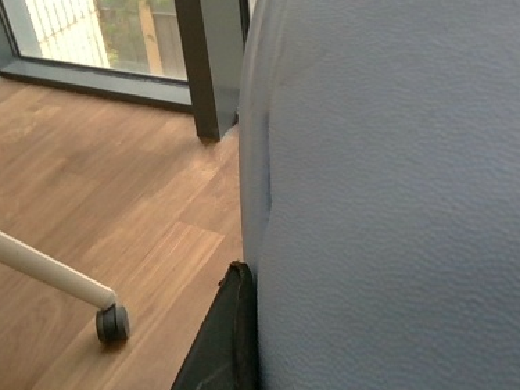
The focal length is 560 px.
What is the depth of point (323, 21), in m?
0.079
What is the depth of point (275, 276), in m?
0.074
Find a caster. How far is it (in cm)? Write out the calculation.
Location: (113, 321)
Edges: (109, 306), (115, 342)
Apparent size = sqrt((115 - 109)^2 + (342 - 306)^2) = 36 px
True size: about 5.2 cm
Depth = focal length * true size / apparent size = 560 * 5.2 / 36 = 80.9 cm
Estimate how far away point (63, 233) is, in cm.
100.3
